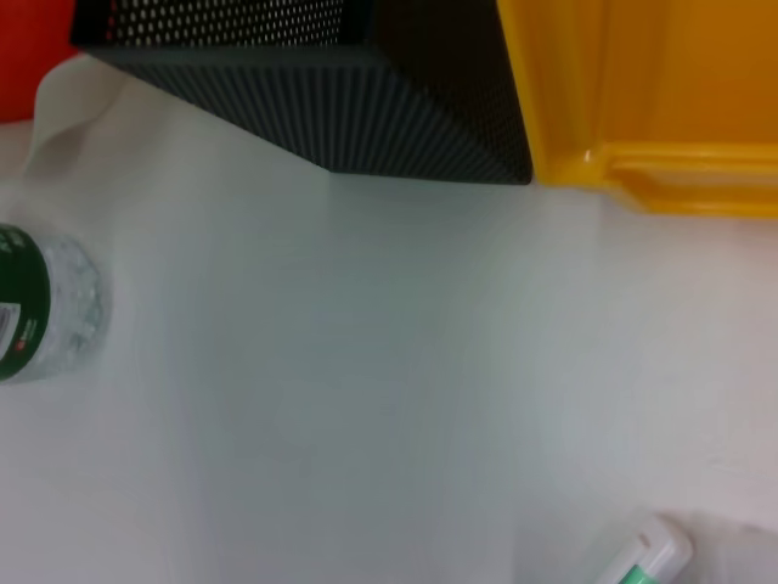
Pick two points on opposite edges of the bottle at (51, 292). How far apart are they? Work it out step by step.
Real size ~ 5.1 cm
Edge pixels: (51, 236), (51, 375)
Apparent size = 375 - 236 = 139 px
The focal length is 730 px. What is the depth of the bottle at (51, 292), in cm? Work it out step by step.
Distance = focal length * real size / apparent size = 730 * 5.1 / 139 = 26.8 cm
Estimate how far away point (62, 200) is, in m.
0.30
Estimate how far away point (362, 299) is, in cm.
23.9
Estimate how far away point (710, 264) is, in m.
0.20
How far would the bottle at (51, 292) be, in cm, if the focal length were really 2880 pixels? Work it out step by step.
Distance = focal length * real size / apparent size = 2880 * 5.1 / 139 = 105.7 cm
